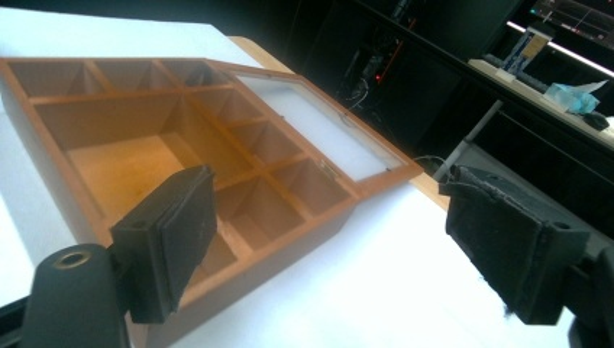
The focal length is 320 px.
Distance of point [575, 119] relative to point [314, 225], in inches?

46.4 inches

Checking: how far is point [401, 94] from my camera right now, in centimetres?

185.9 centimetres

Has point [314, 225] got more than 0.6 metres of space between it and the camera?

No

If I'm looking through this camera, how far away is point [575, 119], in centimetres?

101.2 centimetres

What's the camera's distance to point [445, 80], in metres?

1.552 metres

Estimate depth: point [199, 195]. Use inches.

3.3 inches

